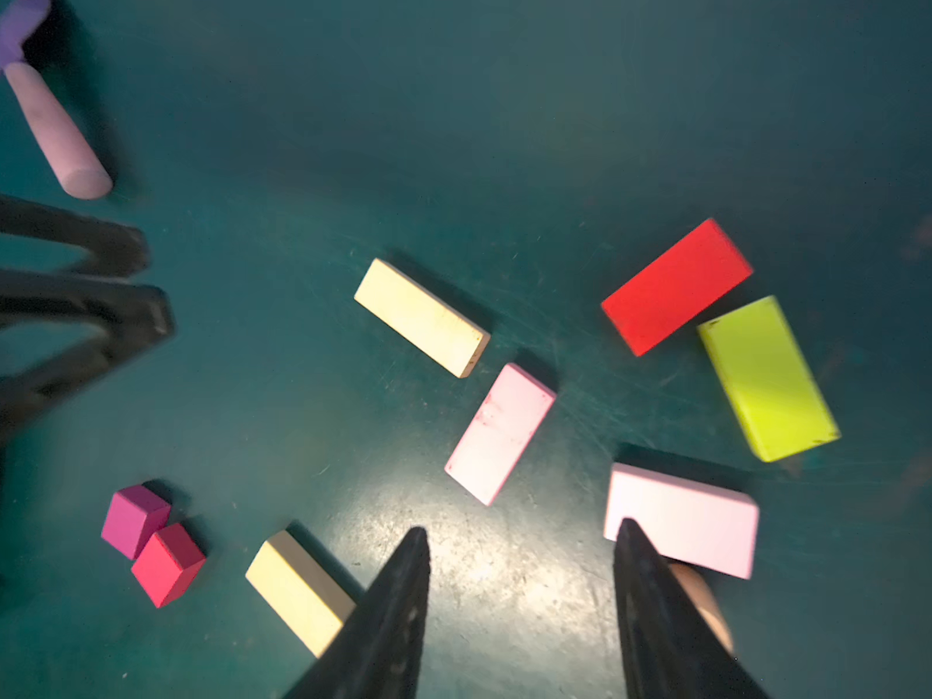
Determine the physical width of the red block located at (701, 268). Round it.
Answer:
3 cm
